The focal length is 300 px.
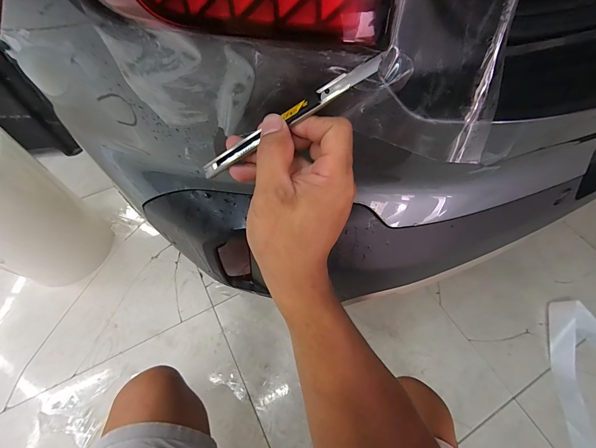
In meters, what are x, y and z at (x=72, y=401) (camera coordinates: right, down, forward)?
(-0.569, 0.449, 0.764)

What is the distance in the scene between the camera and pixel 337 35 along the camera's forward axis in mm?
165

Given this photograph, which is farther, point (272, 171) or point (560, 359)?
point (560, 359)

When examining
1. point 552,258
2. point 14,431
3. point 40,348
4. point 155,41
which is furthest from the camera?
point 552,258

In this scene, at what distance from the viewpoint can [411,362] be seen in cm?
80.3

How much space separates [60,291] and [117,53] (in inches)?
37.75

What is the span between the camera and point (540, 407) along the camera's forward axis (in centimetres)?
73.4

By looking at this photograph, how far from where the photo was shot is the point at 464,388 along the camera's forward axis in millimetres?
778

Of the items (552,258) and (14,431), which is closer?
(14,431)

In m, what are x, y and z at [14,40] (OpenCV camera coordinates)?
(-0.369, -0.239, 0.393)

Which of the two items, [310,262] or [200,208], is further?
[200,208]

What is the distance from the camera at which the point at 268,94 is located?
0.205m

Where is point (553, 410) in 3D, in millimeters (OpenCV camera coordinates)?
(631, 460, 731)

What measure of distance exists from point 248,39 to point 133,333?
907mm

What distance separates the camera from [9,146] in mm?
677

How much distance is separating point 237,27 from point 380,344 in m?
0.844

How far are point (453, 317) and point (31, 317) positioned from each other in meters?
1.208

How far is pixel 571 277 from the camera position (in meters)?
0.941

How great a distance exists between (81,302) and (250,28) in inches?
39.65

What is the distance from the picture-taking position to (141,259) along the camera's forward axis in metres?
0.960

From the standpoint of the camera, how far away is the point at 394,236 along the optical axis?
13.72 inches

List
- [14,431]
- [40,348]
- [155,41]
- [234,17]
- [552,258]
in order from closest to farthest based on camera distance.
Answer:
[234,17] → [155,41] → [14,431] → [40,348] → [552,258]

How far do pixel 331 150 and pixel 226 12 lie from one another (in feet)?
0.300
